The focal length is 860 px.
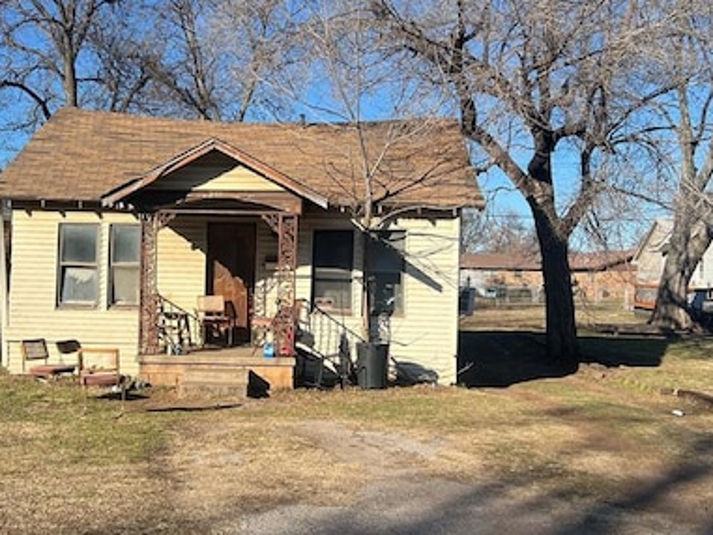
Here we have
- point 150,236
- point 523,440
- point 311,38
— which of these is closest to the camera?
point 523,440

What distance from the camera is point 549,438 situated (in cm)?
1033

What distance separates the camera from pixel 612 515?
23.4ft

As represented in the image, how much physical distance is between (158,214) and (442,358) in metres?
5.34

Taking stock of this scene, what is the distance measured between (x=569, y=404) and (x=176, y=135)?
9477 millimetres

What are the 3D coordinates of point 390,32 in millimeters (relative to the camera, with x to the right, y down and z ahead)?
(598, -4291, 15899)

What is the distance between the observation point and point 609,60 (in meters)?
15.4

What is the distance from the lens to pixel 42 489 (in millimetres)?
7021

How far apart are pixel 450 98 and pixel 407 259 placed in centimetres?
349

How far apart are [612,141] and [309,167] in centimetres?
582

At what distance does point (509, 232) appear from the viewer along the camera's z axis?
68522 mm

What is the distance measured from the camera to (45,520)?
20.1ft

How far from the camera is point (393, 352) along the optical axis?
579 inches

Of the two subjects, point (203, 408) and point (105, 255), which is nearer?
point (203, 408)

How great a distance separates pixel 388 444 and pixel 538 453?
1588 mm

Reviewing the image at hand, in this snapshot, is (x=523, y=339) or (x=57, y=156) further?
(x=523, y=339)

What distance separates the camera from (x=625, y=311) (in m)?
42.7

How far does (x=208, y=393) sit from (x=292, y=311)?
2.05 m

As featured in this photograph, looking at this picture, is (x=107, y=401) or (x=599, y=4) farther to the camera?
(x=599, y=4)

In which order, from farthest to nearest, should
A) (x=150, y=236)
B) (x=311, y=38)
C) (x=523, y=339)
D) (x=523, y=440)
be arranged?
(x=523, y=339) > (x=311, y=38) > (x=150, y=236) > (x=523, y=440)

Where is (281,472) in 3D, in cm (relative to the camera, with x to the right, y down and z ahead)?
(-70, 192, 804)

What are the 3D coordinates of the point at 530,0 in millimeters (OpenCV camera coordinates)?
(3026, -4679, 15498)

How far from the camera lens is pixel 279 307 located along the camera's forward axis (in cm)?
1365
